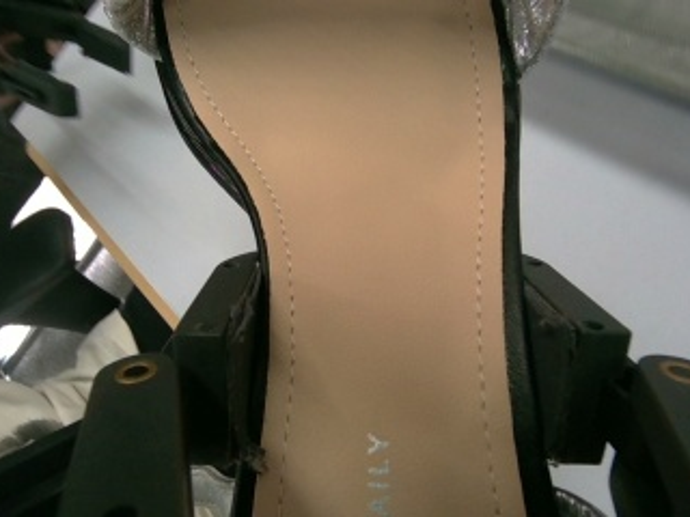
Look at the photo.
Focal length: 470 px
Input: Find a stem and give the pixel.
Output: The camera can't see the stem from here.
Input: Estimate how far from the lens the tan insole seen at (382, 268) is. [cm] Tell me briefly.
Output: I'd estimate 8.1 centimetres.
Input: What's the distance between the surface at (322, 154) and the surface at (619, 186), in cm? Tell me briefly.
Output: About 21.8 centimetres.
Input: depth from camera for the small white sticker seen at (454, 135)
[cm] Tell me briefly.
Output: This photo doesn't show any small white sticker.
